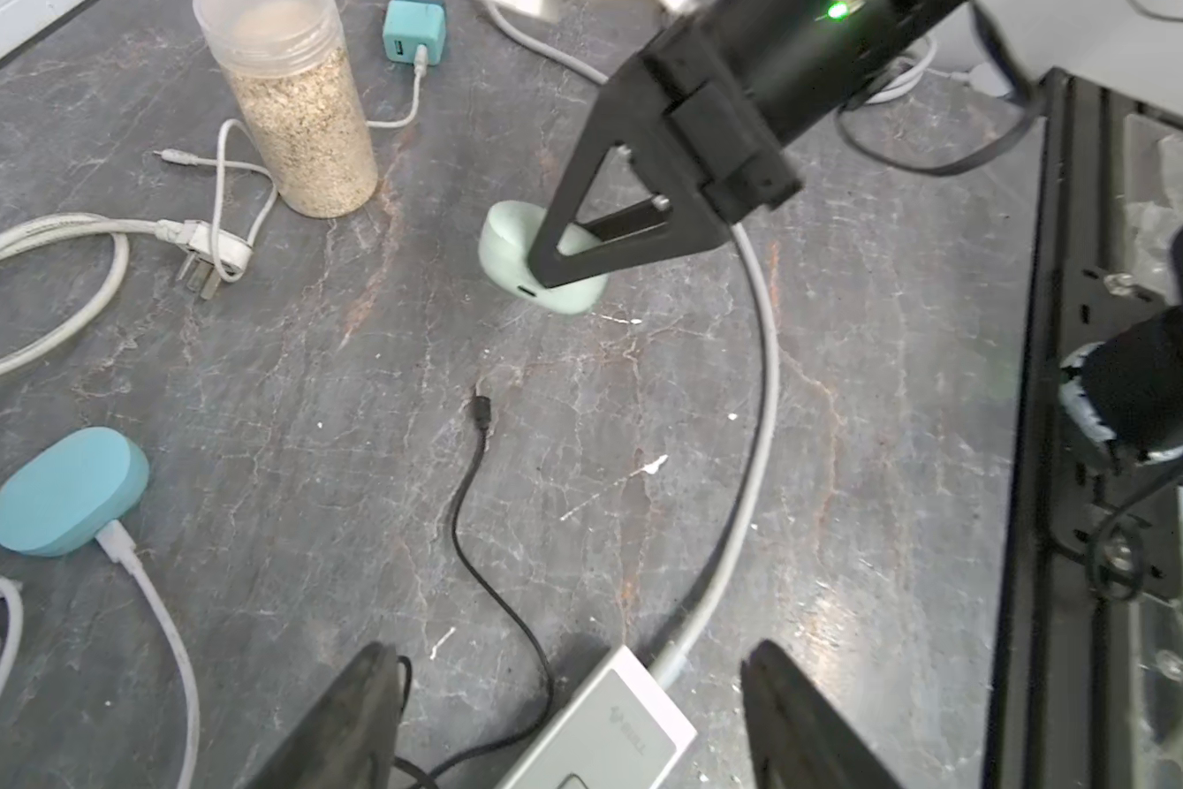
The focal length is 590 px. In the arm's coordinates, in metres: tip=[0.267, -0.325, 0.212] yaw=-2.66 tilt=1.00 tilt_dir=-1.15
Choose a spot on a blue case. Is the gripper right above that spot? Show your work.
Blue case: at (70, 478)
Spot straight below the gripper: (527, 683)
Error right in the picture: about -0.213 m
Error up in the picture: about 0.078 m
Picture right, in the arm's axes = (cos(yaw), sin(yaw)) = (cos(-2.66), sin(-2.66)) = (-0.886, -0.463)
Picture up, in the arm's axes = (-sin(yaw), cos(yaw)) = (0.463, -0.886)
Move = error right * picture right + error up * picture up = -0.213 * (-0.886, -0.463) + 0.078 * (0.463, -0.886) = (0.225, 0.030) m
Goal = tip + move = (0.267, -0.325) + (0.225, 0.030) = (0.492, -0.295) m
Length of the move = sqrt(0.225^2 + 0.030^2) = 0.227 m
Lined up (within 0.02 m)? 0.227 >= 0.02, so no
